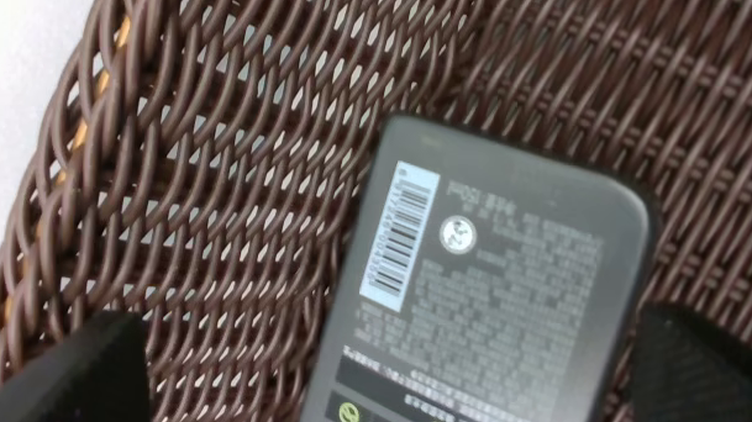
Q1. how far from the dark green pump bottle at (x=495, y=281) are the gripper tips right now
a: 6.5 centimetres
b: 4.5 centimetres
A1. b

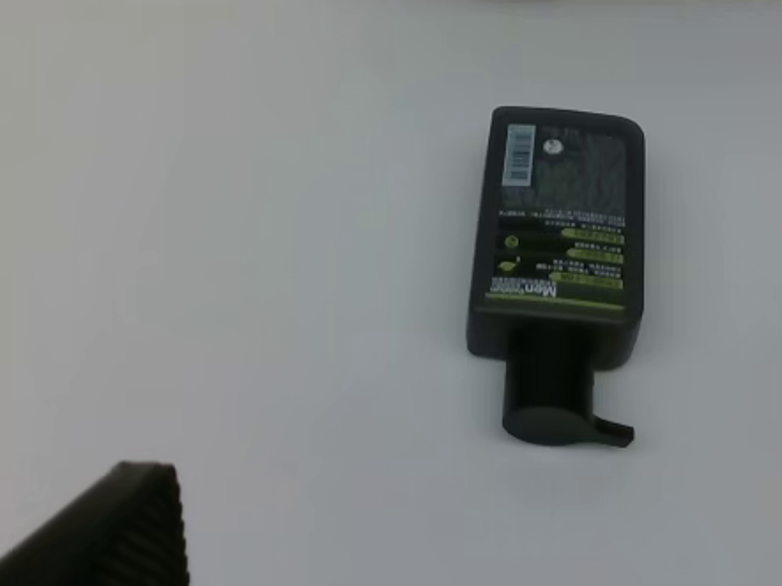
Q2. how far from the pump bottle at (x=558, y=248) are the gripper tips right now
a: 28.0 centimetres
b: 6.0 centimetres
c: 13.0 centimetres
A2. a

